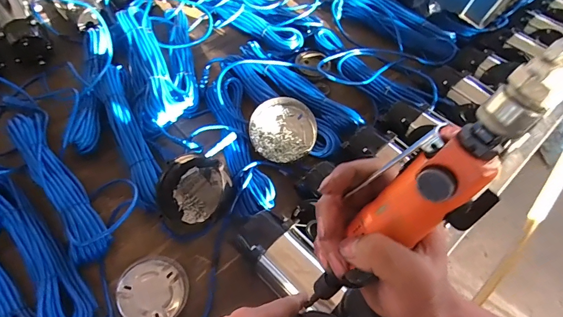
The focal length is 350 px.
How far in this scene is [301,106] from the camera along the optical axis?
729 millimetres

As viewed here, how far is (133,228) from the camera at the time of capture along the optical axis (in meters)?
0.641

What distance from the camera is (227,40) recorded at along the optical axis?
0.979m

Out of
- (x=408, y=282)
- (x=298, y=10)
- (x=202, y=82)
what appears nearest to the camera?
(x=408, y=282)

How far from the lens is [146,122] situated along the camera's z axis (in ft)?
2.463

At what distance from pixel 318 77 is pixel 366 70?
12.1 cm

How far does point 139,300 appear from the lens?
22.12 inches

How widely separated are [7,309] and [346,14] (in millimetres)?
1020

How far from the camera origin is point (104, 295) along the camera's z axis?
577 mm

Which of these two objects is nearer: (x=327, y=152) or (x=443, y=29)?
(x=327, y=152)

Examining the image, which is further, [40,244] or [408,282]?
[40,244]

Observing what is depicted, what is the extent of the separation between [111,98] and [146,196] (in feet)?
0.816

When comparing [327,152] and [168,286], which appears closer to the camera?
[168,286]

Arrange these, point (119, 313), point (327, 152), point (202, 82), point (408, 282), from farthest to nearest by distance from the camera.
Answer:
point (202, 82) > point (327, 152) > point (119, 313) > point (408, 282)

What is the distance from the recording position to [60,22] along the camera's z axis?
100.4cm

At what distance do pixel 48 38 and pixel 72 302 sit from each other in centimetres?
65.4

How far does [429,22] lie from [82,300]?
3.401 ft

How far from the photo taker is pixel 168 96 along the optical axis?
733mm

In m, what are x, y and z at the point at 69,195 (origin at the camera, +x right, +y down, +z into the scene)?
(-0.384, 0.067, 0.639)

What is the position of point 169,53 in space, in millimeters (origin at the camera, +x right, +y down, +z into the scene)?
(-273, -256, 857)

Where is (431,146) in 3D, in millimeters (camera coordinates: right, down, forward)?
(80, -7, 187)

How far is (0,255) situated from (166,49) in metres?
0.540

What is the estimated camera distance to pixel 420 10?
1.031m
